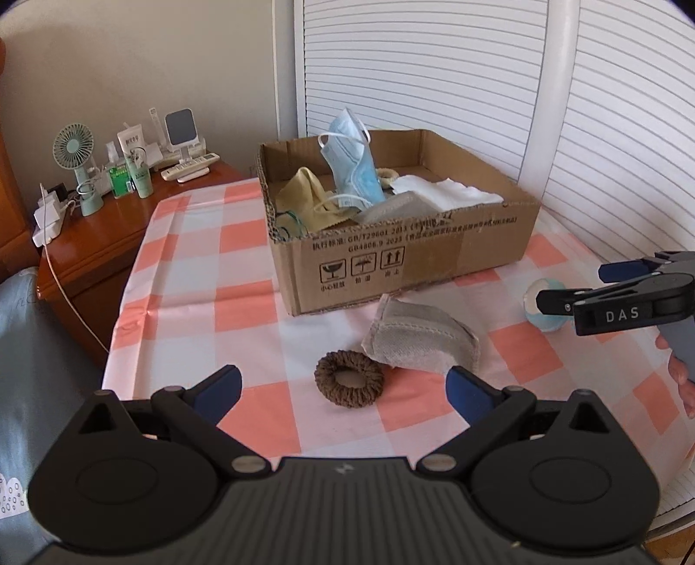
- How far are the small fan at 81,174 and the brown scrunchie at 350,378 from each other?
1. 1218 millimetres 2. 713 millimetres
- 2.
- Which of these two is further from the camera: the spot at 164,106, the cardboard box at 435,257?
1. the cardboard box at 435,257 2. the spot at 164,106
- 2.
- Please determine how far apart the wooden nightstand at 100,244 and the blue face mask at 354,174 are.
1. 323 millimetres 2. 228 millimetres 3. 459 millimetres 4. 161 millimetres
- 3.
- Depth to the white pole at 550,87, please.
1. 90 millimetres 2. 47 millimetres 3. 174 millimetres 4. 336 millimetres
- 4.
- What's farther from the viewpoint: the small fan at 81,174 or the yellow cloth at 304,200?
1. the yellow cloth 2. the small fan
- 2.
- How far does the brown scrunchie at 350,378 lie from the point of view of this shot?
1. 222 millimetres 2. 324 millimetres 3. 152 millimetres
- 1.
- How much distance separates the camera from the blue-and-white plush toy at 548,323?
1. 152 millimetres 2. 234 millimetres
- 2.
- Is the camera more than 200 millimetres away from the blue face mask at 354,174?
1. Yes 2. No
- 1.
